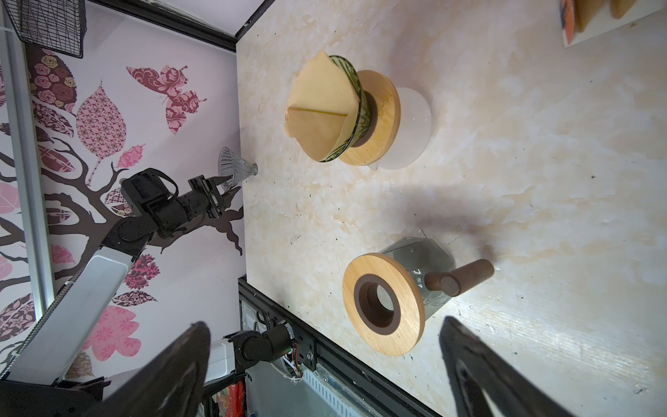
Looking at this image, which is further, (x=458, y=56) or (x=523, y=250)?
(x=458, y=56)

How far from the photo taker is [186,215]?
511mm

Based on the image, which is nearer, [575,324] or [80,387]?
[575,324]

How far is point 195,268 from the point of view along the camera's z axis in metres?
0.727

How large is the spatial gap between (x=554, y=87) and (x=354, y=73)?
0.624 feet

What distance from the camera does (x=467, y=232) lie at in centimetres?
28.2

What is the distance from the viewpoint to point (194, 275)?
726 mm

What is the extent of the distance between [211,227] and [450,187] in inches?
27.59

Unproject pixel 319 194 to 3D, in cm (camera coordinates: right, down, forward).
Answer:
(-1.0, -0.7, 47.5)

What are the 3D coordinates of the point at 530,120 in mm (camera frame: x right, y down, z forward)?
(207, -72, 233)

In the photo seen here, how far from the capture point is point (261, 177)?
0.647m

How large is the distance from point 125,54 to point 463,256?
84.7cm

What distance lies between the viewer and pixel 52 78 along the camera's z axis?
0.512 metres

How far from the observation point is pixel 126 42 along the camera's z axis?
1.948ft

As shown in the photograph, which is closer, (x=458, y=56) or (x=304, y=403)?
(x=458, y=56)

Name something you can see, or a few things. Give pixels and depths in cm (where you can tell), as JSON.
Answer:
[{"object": "patterned dripper", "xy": [365, 120]}, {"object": "coffee filter", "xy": [322, 105], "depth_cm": 26.5}, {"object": "wooden ring", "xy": [400, 325]}, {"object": "pale carafe", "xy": [416, 129], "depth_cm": 28.0}]

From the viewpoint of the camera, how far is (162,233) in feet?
1.585

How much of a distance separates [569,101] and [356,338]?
0.418 meters
